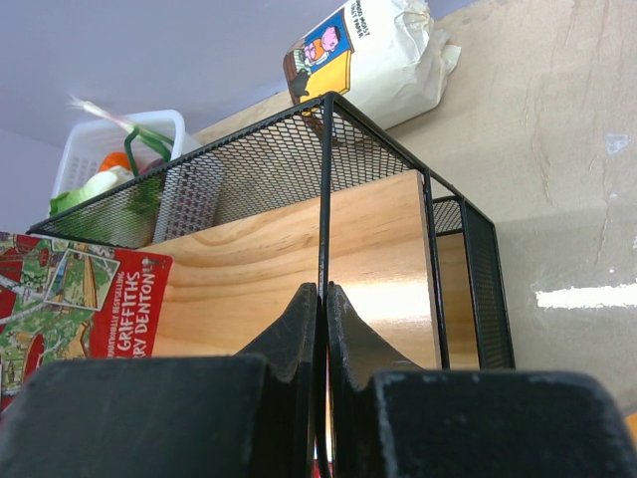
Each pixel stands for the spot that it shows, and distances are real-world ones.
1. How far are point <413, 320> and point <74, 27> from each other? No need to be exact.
48 cm.
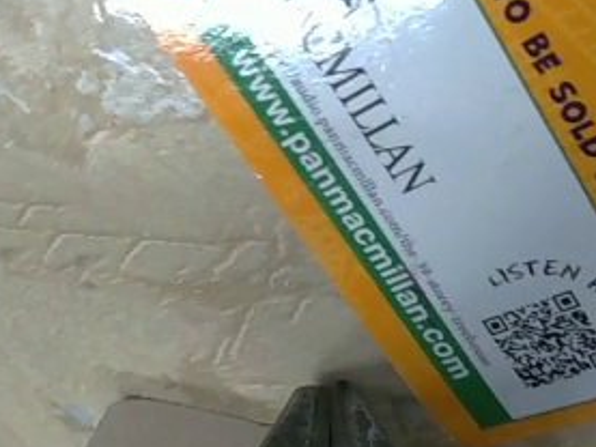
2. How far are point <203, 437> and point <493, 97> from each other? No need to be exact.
10 cm.
